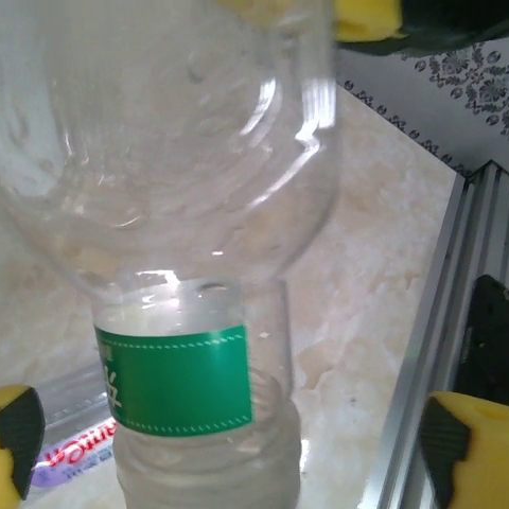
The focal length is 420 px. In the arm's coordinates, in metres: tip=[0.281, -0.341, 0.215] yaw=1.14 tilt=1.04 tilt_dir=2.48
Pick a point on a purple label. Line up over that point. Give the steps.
Purple label: pixel (66, 460)
Spot straight below the gripper: (113, 471)
Gap right in the image ≈ -0.030 m
Gap up in the image ≈ 0.001 m
Image right, in the arm's axes = (cos(yaw), sin(yaw)) = (cos(1.14), sin(1.14)) = (0.418, 0.909)
Image up, in the arm's axes = (-sin(yaw), cos(yaw)) = (-0.909, 0.418)
Move = gap right · image right + gap up · image up = -0.030 · (0.418, 0.909) + 0.001 · (-0.909, 0.418) = (-0.013, -0.027) m
Goal = tip + move = (0.281, -0.341) + (-0.013, -0.027) = (0.268, -0.368) m
Length of the move = √((-0.013)² + (-0.027)²) = 0.030 m
Lined up already (within 0.02 m)? 0.030 ≥ 0.02, so no
